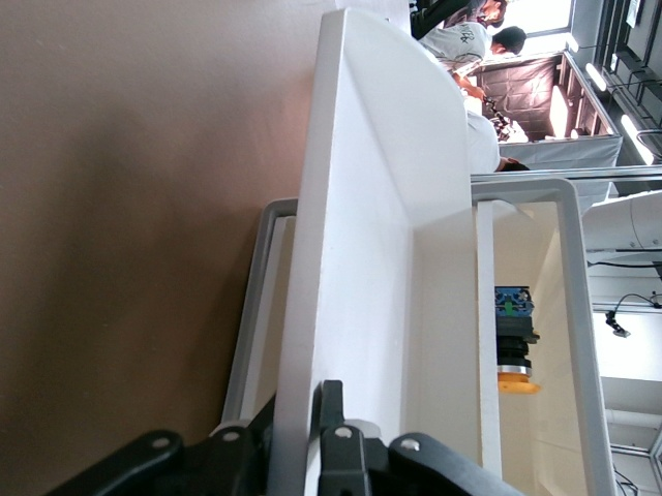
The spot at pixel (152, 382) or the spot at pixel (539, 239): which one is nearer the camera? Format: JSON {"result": "spot at pixel (152, 382)"}
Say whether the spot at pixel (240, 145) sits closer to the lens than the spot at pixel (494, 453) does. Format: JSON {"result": false}
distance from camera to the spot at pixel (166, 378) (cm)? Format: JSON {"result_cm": 28.7}
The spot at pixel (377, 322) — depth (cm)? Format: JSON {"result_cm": 24.9}
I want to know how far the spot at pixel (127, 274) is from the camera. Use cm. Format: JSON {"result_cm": 25.6}
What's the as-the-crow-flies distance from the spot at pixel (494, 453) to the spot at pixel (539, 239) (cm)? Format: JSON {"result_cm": 21.2}
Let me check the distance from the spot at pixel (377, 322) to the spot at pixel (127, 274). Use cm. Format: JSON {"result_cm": 16.2}
